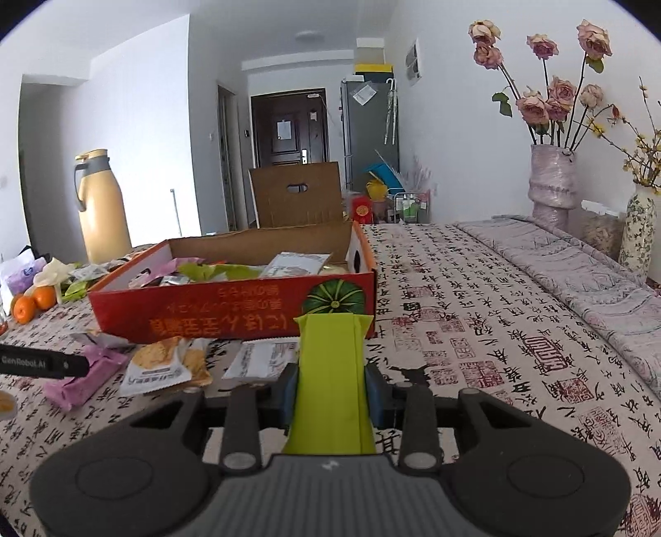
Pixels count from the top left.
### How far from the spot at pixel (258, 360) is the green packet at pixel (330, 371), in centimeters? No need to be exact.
Around 15 cm.

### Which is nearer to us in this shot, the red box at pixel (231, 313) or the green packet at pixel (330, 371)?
Looks like the green packet.

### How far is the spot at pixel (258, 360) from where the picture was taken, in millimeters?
About 253 mm.

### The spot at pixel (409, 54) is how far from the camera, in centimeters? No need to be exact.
About 181 cm from the camera.

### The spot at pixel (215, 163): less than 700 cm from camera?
Yes

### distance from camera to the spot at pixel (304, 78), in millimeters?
Maybe 3812 mm.

